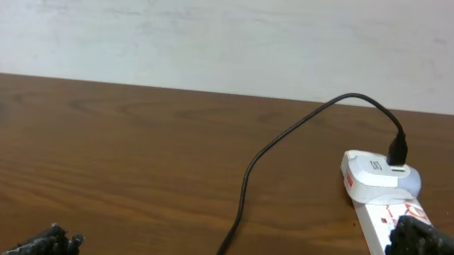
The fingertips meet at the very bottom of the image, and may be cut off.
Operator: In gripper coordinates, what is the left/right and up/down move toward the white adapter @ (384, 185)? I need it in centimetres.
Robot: Right: 15.9 cm / down: 10.3 cm.
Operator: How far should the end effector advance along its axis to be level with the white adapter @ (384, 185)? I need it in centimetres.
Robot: ~19.5 cm.
